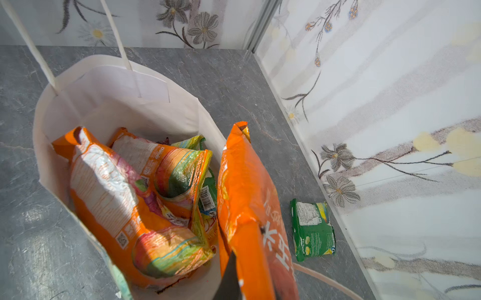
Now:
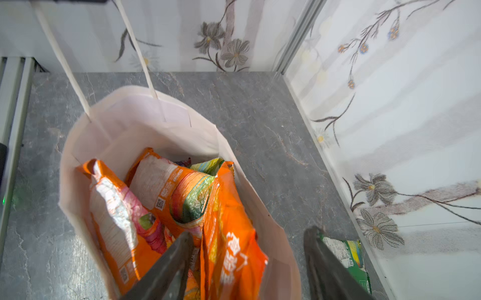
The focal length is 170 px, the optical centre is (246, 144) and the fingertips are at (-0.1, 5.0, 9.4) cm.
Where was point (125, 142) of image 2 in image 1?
[96, 120]
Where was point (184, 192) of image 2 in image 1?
[169, 168]
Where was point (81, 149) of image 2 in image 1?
[51, 127]
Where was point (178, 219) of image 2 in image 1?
[165, 194]
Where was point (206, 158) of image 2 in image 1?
[185, 137]
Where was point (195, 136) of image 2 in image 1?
[174, 113]
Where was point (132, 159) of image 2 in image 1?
[105, 140]
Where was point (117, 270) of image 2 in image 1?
[112, 239]
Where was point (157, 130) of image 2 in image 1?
[131, 108]
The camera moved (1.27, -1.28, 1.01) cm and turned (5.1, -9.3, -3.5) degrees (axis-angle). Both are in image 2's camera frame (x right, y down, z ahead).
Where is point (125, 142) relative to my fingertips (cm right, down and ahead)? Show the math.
Same point in image 1: (96, 120)
Lens distortion: small
With the camera's turn undone = (96, 120) rotated by (-5.1, 9.3, 3.5) degrees = (141, 130)
Parallax in x = 141 − 125 = 16 px
Pixels from centre = 141 − 246 = -105 px
Depth = (focal length × move right − pixels from centre × move ahead) ÷ parallax = (170 × 1.27 − (-105) × 1.01) ÷ 16 = (215.9 − (-106.05)) ÷ 16 = 321.95 ÷ 16 = 20.1 cm
Right of the camera = (x − centre x) × depth ÷ focal length = (125 − 246) × 20.1 ÷ 170 = -14.3 cm
Down from the camera = (y − centre y) × depth ÷ focal length = (142 − 144) × 20.1 ÷ 170 = -0.2 cm
From the fingertips = (right, down, depth) − fingertips = (-14.3, -0.2, 20.1) − (-0.1, 5.0, 9.4) = (-14.2, -5.2, 10.7) cm
Would closing now pinch that exact spot? no
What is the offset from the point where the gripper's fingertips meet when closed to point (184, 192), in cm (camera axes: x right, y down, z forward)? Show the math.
Same point in image 1: (169, 168)
Lens distortion: small, but non-square pixels can throw off triangulation
Depth by eye ≈ 19.8 cm
Right of the camera ≈ -7.3 cm
Down from the camera ≈ 5.4 cm
From the fingertips = (right, down, depth) − fingertips = (-7.3, 5.4, 19.8) − (-0.1, 5.0, 9.4) = (-7.2, 0.4, 10.4) cm
Would closing now pinch that exact spot? no
